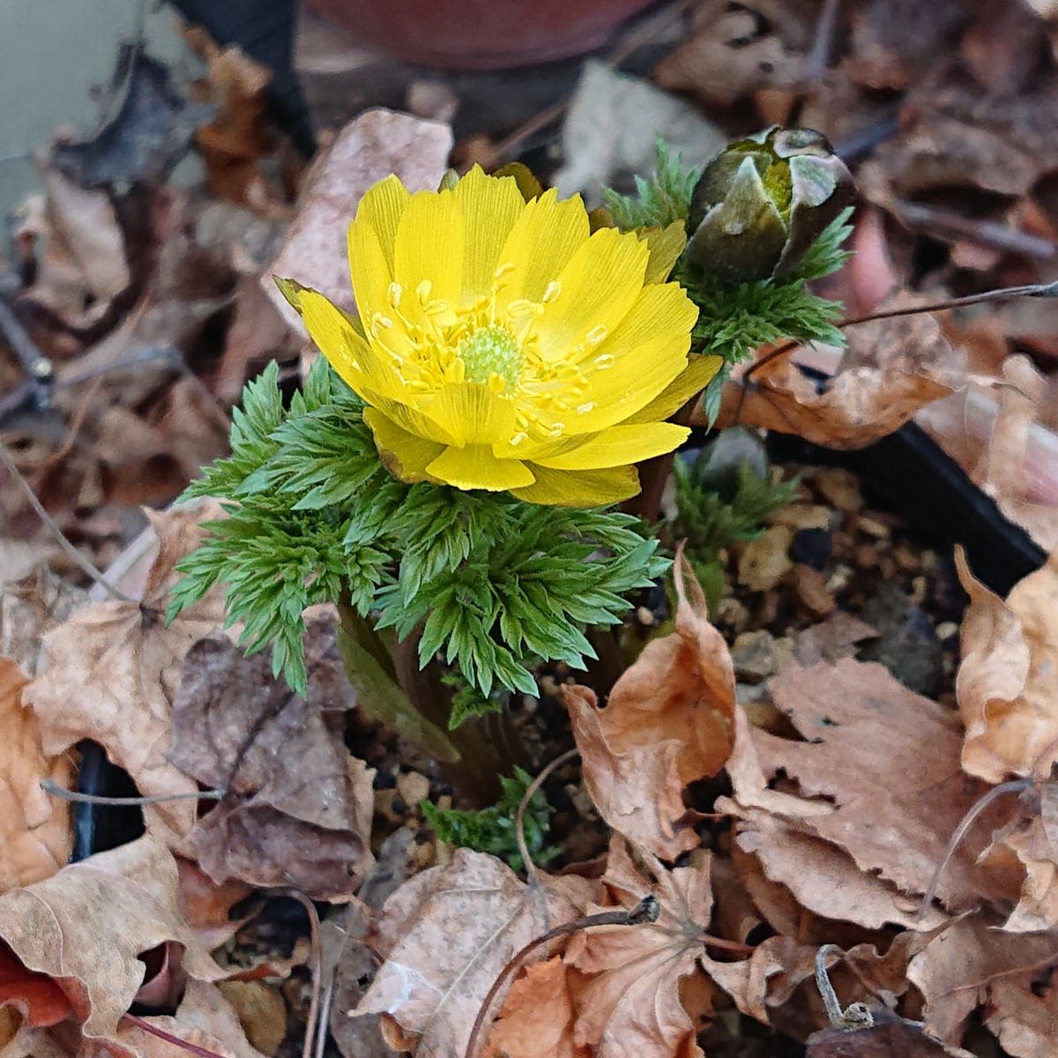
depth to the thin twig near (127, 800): 7 inches
